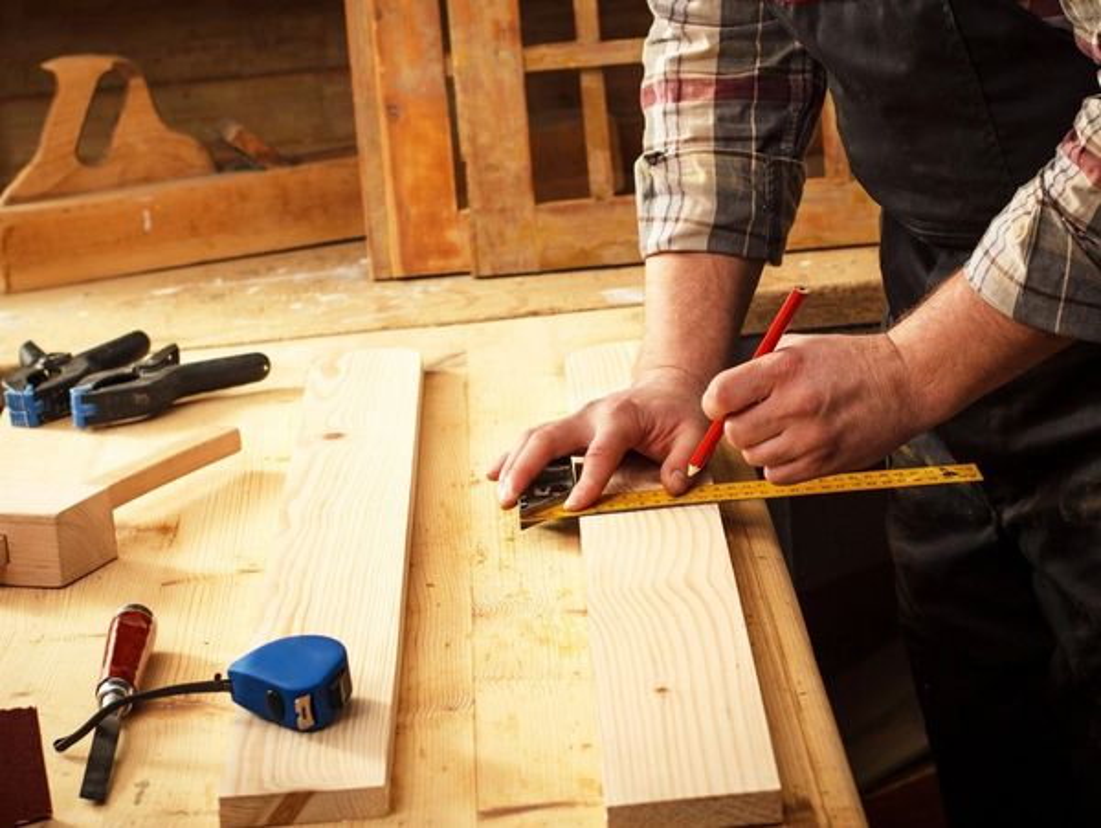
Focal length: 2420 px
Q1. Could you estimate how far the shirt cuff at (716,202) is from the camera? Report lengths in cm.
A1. 190.7

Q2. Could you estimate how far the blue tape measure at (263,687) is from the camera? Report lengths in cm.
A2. 145.7

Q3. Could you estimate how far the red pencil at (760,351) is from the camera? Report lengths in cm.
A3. 175.1

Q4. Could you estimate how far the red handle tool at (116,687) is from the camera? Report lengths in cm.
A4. 151.3

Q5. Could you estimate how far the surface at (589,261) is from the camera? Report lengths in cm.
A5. 244.3

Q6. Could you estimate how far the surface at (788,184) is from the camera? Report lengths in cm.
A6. 193.9

